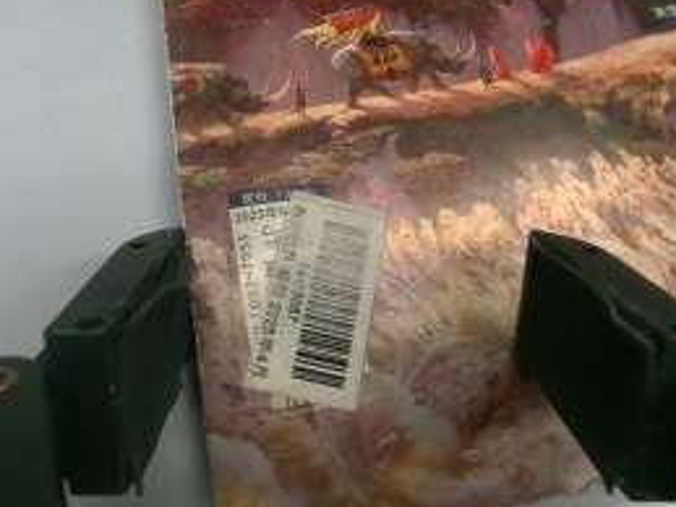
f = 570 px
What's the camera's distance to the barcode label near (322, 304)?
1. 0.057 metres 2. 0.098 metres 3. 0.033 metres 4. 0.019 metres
2
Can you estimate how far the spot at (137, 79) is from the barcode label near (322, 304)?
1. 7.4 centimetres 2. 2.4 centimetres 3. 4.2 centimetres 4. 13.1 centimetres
1
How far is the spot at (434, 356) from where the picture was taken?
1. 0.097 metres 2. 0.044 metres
1
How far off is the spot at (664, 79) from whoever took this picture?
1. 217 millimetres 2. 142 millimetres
2
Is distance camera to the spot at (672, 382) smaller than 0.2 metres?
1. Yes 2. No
1
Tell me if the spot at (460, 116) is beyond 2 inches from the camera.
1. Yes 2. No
1
